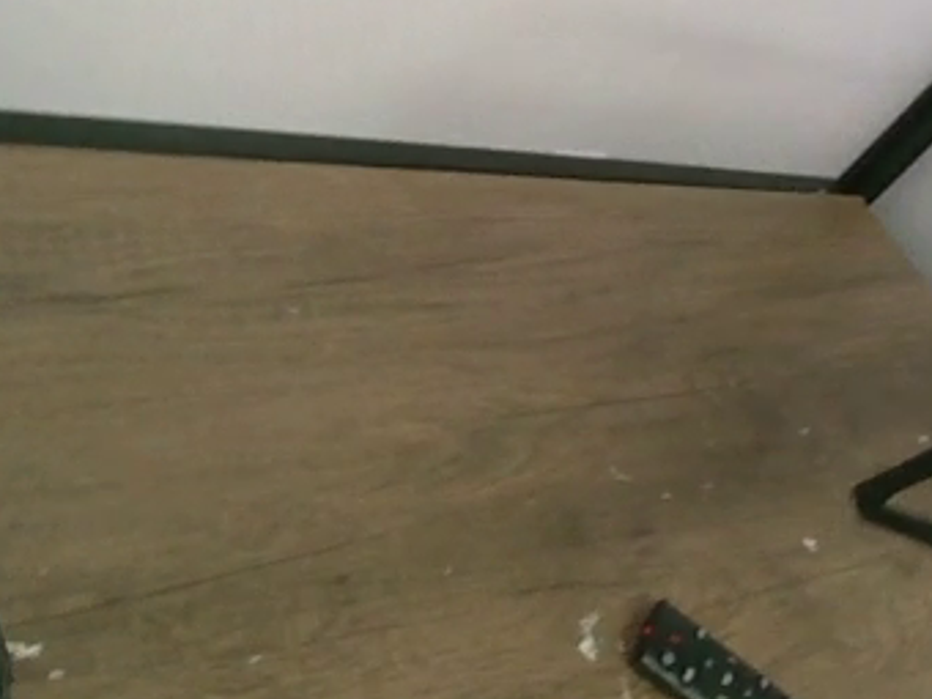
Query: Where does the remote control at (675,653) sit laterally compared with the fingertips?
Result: Roughly 76 millimeters to the right for the remote control at (675,653).
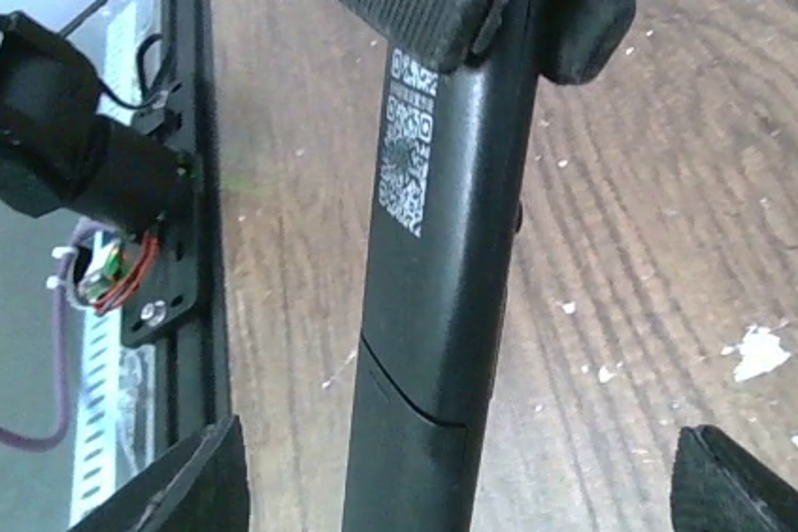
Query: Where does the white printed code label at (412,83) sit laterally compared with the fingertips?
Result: Roughly 12 millimeters to the left for the white printed code label at (412,83).
